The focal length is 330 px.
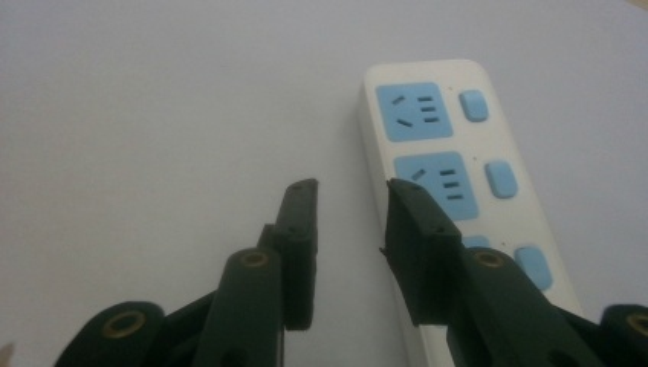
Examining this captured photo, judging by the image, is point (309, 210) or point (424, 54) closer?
point (309, 210)

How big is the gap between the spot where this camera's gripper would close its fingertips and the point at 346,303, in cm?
6.9

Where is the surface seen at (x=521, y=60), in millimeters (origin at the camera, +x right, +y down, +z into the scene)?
(134, -83, 222)

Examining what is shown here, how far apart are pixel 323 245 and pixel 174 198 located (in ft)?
0.267

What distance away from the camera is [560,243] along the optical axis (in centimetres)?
17.7

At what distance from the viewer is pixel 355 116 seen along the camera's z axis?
0.198 meters

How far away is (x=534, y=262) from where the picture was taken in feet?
0.465

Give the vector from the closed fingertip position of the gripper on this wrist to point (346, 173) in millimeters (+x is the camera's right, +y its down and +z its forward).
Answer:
(4, -12, 72)

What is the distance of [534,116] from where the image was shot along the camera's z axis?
0.675 feet

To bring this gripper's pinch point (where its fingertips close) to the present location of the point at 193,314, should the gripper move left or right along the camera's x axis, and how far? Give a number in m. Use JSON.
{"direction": "left", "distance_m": 0.034}

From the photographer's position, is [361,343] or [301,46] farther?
[301,46]

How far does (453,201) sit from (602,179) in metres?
0.113

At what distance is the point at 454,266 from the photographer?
0.073 meters

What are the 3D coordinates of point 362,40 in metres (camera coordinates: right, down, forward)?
(0.026, -0.095, 0.220)

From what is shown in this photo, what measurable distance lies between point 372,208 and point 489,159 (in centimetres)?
6.2

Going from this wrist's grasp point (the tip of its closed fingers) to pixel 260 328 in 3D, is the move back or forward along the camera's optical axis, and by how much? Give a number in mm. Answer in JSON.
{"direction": "back", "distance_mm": 59}

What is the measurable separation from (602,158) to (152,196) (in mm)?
259

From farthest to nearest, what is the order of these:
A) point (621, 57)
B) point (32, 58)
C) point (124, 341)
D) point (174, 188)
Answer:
point (621, 57)
point (32, 58)
point (174, 188)
point (124, 341)

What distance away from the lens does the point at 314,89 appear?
203mm

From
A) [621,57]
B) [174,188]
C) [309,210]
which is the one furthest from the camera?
[621,57]

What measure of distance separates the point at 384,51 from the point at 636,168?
0.548 ft

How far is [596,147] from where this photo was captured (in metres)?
0.200

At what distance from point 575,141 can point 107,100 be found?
0.281 m

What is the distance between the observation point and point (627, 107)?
213 millimetres

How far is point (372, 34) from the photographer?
0.730 feet

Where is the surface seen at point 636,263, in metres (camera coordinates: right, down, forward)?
(0.166, 0.043, 0.175)

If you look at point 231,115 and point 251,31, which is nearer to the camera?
point 231,115
